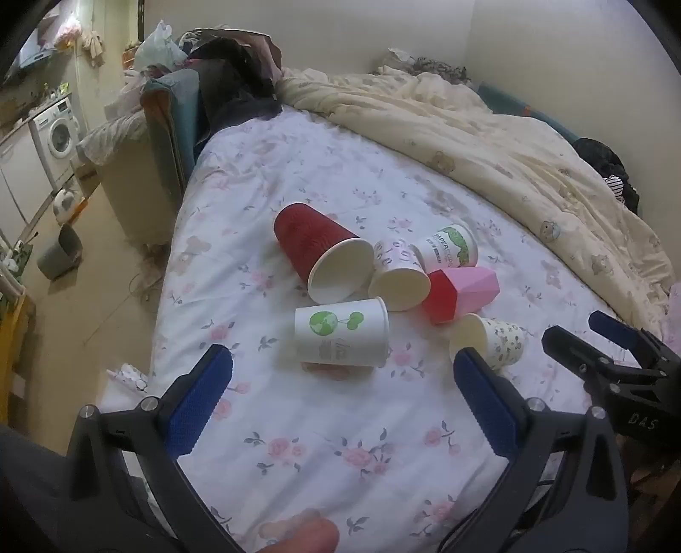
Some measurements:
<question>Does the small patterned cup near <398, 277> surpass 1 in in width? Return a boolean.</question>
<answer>true</answer>
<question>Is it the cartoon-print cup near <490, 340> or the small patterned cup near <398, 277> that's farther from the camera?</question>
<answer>The small patterned cup is more distant.</answer>
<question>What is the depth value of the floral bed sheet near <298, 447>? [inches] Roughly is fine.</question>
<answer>Looks like 8 in.</answer>
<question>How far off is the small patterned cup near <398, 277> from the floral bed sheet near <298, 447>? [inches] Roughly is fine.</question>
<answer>Straight line: 8 in.</answer>
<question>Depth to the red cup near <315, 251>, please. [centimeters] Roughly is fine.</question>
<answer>Roughly 26 cm.</answer>
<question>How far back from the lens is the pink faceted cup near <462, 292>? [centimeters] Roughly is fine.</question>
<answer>I'd estimate 27 cm.</answer>
